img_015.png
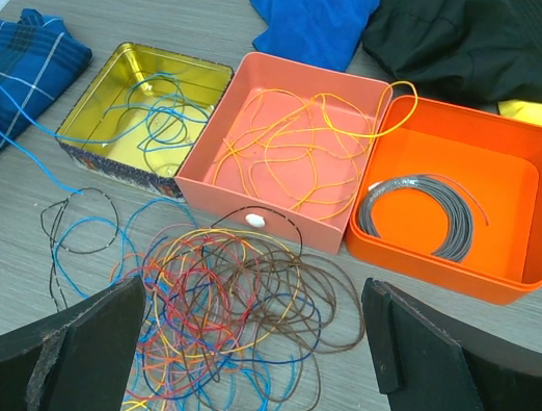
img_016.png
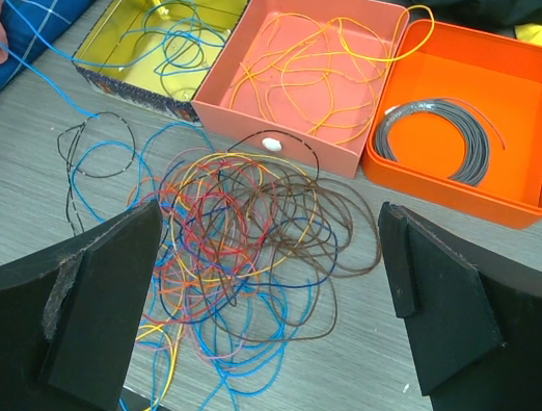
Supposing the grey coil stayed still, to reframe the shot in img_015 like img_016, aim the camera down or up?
down
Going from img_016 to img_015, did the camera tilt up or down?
up
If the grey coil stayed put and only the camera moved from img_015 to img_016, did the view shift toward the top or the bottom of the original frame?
the bottom
